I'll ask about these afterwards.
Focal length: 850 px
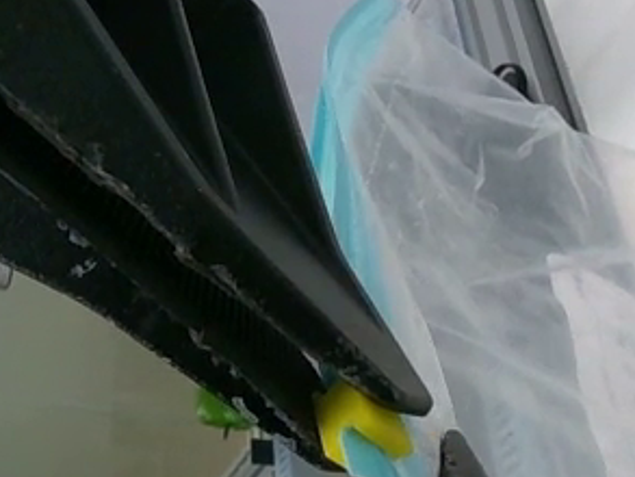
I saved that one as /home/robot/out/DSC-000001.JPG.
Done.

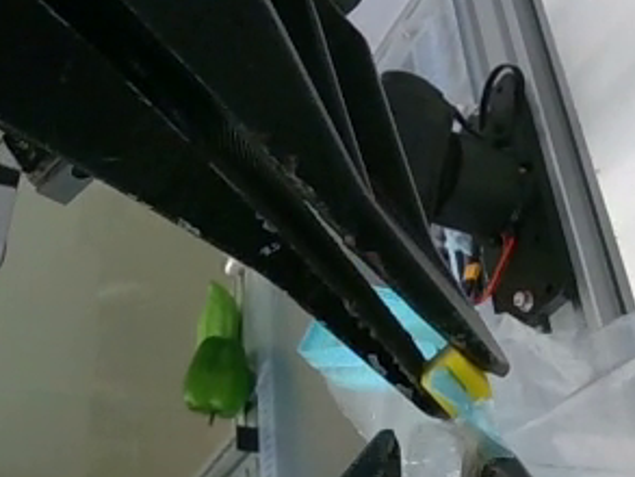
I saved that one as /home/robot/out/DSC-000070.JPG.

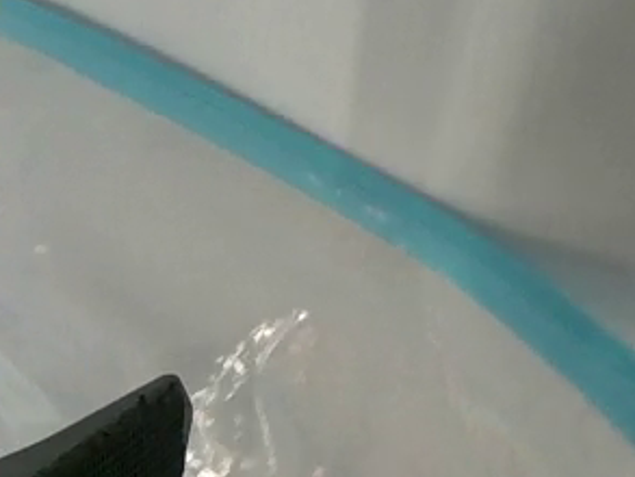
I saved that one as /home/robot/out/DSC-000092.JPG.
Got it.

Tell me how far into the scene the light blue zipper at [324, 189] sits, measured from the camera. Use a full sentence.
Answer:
The range from the camera to the light blue zipper at [324, 189] is 20.2cm.
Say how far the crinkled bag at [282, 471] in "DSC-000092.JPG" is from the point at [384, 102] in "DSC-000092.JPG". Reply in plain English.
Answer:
Straight-line distance, the crinkled bag at [282, 471] in "DSC-000092.JPG" to the point at [384, 102] in "DSC-000092.JPG": 11.2cm.
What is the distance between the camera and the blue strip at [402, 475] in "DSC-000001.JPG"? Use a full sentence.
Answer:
The z-distance from the camera to the blue strip at [402, 475] in "DSC-000001.JPG" is 11.4cm.
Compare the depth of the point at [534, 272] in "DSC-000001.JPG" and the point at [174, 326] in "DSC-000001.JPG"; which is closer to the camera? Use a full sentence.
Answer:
Looking at the point at [534, 272] in "DSC-000001.JPG" and the point at [174, 326] in "DSC-000001.JPG", the camera sits closer to the point at [174, 326] in "DSC-000001.JPG".
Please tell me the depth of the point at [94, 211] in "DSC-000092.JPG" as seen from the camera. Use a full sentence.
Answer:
From the lens, the point at [94, 211] in "DSC-000092.JPG" is about 27.4cm away.
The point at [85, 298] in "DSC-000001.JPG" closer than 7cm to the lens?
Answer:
no
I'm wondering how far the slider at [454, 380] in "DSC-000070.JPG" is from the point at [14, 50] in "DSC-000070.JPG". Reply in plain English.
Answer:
Straight-line distance, the point at [14, 50] in "DSC-000070.JPG" to the slider at [454, 380] in "DSC-000070.JPG": 9.0cm.
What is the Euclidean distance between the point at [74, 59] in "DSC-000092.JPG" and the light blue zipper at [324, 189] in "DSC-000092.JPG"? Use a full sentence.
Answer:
The actual distance between the point at [74, 59] in "DSC-000092.JPG" and the light blue zipper at [324, 189] in "DSC-000092.JPG" is close to 9.8cm.
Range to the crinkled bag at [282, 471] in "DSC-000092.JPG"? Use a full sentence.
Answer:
The distance between the lens and the crinkled bag at [282, 471] in "DSC-000092.JPG" is 23.9cm.
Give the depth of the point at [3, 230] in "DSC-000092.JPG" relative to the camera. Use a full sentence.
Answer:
From the lens, the point at [3, 230] in "DSC-000092.JPG" is about 31.6cm away.
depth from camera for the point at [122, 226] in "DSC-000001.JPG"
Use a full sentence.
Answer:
The point at [122, 226] in "DSC-000001.JPG" has a depth from the camera of 12.0cm.
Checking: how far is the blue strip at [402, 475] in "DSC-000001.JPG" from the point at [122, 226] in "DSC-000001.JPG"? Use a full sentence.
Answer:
The estimated distance from the point at [122, 226] in "DSC-000001.JPG" to the blue strip at [402, 475] in "DSC-000001.JPG" is 5.1cm.
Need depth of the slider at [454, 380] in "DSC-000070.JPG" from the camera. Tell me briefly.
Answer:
The slider at [454, 380] in "DSC-000070.JPG" sits 15.7cm from the camera.
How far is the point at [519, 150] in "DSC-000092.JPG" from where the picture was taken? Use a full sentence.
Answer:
The z-distance from the camera to the point at [519, 150] in "DSC-000092.JPG" is 16.2cm.
